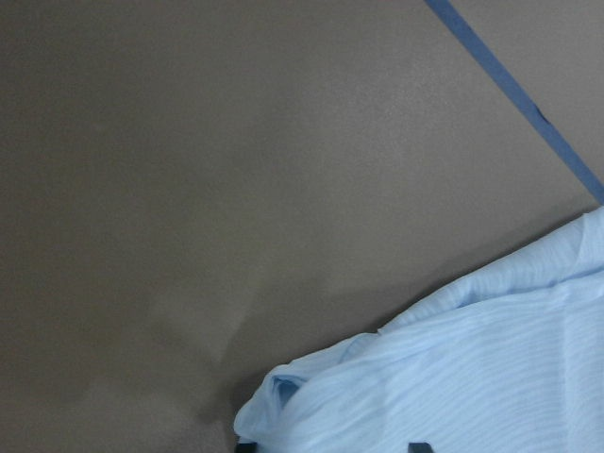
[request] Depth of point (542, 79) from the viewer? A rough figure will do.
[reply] 23 centimetres
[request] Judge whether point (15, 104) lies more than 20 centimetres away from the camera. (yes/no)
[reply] no
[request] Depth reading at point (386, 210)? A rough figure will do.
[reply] 20 centimetres
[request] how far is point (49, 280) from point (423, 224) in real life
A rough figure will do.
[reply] 15 centimetres
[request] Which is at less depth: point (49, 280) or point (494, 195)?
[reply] point (49, 280)
